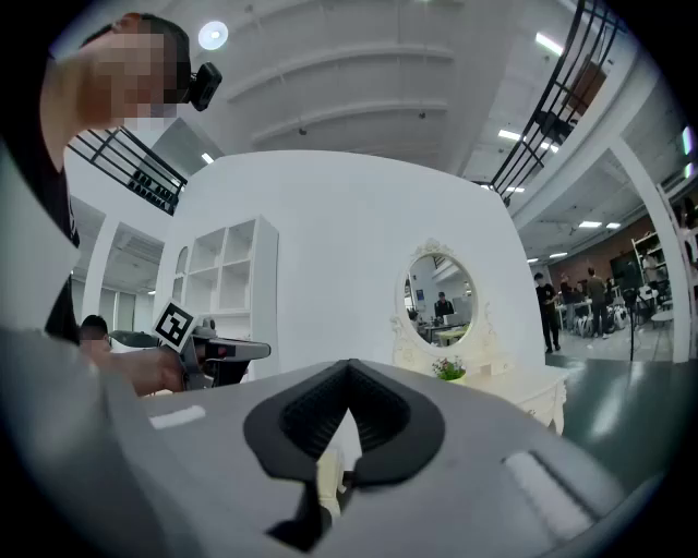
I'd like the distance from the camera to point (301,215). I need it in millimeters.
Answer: 1233 mm.
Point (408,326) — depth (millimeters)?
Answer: 882 mm.
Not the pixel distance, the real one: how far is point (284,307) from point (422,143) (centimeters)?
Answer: 496.4 cm.
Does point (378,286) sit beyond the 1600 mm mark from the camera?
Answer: No.
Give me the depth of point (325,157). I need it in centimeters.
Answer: 139.5 cm.
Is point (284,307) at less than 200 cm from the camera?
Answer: Yes.
